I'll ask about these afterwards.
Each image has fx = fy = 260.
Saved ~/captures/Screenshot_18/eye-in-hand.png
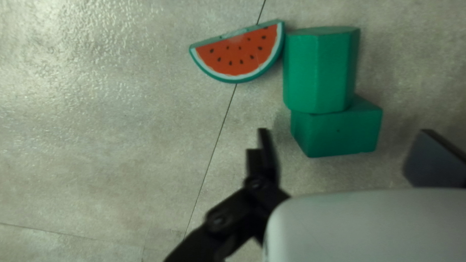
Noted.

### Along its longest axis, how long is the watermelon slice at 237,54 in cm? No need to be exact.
5

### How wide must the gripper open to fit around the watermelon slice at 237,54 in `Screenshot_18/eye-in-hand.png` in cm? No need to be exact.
3

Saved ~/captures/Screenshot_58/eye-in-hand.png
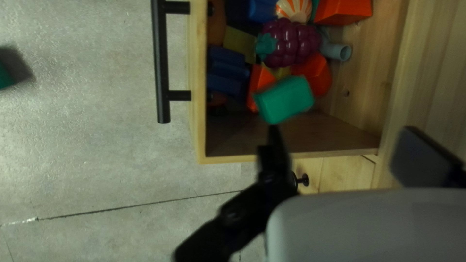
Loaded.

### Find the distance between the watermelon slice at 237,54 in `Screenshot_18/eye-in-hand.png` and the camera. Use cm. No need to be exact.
14

